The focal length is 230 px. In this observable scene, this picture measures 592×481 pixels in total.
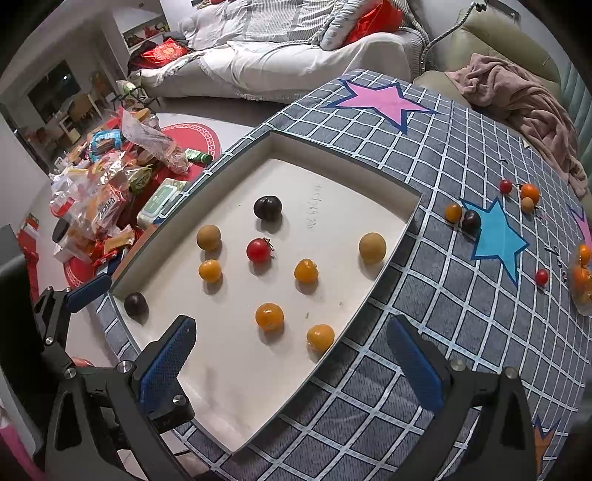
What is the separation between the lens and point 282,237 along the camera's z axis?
0.752 feet

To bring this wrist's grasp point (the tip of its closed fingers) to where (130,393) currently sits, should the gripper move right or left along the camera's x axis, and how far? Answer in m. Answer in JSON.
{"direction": "left", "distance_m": 0.055}

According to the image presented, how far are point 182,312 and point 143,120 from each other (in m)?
0.707

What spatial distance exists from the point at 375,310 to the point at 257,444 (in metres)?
0.161

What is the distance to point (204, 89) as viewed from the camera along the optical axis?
4.186 ft

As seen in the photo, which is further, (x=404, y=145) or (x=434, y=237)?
(x=404, y=145)

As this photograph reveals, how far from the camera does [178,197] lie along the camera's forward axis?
0.899 ft

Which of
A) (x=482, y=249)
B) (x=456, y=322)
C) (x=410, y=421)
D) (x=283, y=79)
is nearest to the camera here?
(x=410, y=421)

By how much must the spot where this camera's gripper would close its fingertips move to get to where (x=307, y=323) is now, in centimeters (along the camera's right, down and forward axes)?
(1.4, 2.4, 6.0)

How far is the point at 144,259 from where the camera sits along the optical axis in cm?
21.9

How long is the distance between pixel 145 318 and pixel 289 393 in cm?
17.1

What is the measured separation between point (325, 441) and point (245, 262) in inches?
7.28

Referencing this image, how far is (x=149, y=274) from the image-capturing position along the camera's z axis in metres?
0.229

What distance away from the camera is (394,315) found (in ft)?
0.597

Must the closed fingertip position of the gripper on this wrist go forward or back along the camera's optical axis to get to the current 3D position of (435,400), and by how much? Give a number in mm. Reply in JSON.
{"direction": "back", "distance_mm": 78}

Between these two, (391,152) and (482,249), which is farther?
(391,152)

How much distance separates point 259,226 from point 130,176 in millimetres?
479

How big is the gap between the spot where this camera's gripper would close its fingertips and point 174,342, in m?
0.069

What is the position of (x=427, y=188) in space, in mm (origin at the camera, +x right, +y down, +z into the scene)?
(172, -82, 241)

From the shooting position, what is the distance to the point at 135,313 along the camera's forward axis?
200mm

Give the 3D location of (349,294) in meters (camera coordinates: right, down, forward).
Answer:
(0.052, 0.037, 0.196)

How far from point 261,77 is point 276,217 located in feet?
3.824

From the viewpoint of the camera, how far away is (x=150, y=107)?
193.1cm

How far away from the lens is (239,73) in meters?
0.998

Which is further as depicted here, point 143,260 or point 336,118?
point 336,118

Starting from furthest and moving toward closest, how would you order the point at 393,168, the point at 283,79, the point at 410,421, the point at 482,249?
1. the point at 283,79
2. the point at 393,168
3. the point at 482,249
4. the point at 410,421

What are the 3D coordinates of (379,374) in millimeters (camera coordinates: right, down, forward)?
(75, 102, 162)
